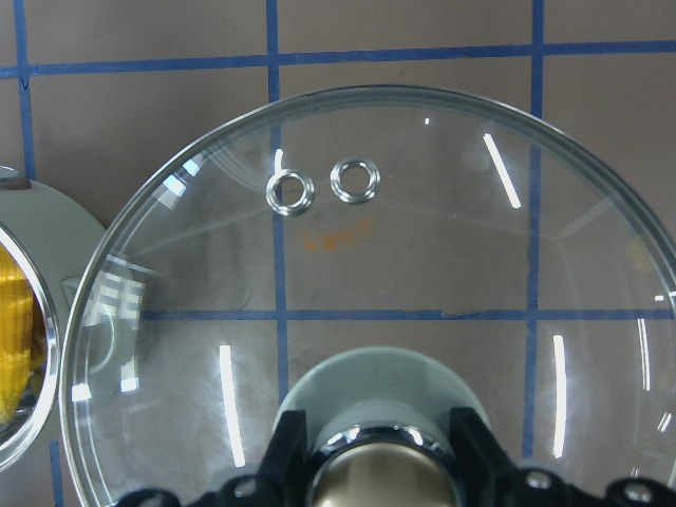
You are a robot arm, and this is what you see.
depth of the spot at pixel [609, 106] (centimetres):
42.8
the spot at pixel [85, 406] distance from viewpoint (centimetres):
19.1
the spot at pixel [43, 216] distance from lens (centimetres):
38.3
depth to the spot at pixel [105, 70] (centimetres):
45.5
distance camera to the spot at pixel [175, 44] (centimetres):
44.8
